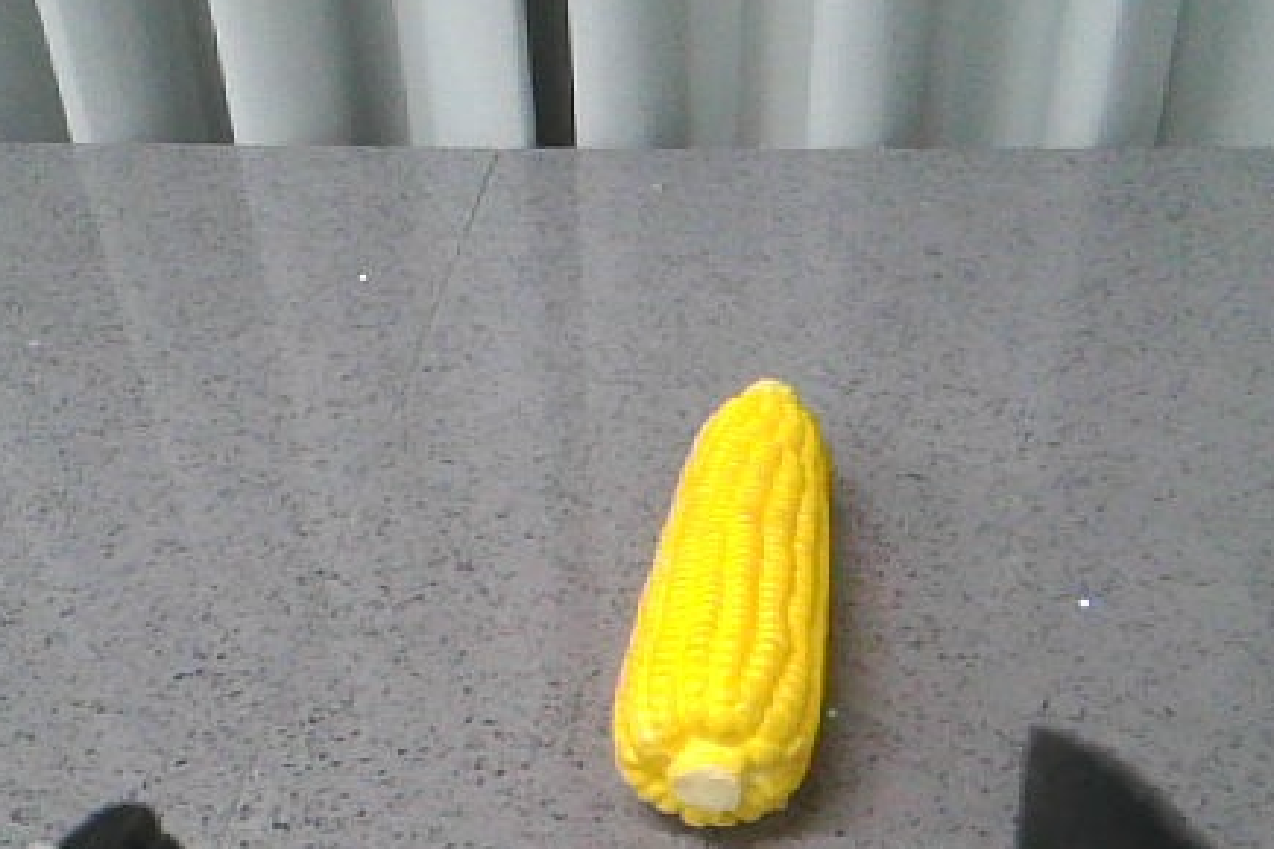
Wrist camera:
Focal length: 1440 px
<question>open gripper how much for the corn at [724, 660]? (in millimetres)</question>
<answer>47 mm</answer>
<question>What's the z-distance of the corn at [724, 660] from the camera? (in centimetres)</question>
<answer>34.2 cm</answer>
